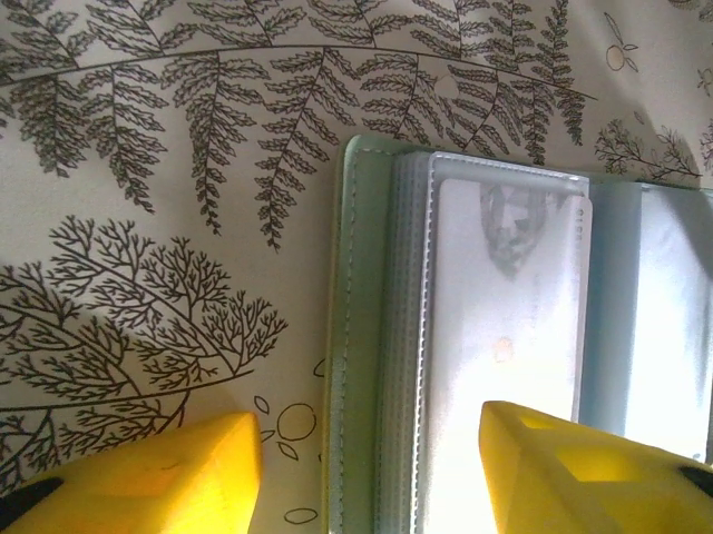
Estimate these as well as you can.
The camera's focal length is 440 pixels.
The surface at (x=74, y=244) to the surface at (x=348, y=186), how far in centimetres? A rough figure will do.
5 cm

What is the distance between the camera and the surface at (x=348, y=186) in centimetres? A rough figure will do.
10 cm

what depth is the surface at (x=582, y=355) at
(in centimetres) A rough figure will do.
12 cm

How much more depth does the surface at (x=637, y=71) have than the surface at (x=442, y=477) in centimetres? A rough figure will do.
4 cm

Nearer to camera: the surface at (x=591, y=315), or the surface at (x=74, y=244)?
the surface at (x=74, y=244)

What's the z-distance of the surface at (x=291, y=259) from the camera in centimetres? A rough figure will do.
9 cm

